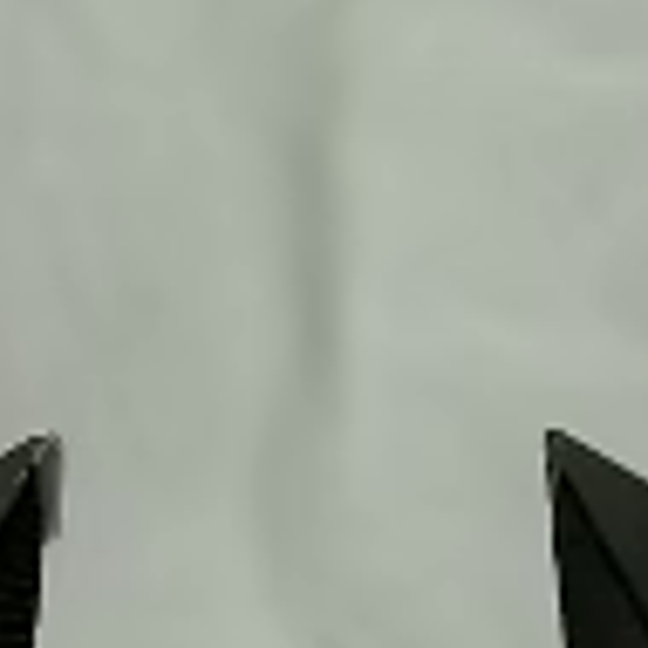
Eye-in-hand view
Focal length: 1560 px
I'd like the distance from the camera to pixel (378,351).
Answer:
336 mm
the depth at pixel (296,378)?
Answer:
342 mm
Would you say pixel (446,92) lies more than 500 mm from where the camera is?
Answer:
nope
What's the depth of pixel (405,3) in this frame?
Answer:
332 mm
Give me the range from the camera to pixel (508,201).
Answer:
325 mm
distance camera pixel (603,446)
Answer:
318 mm
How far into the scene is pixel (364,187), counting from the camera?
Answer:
336 mm
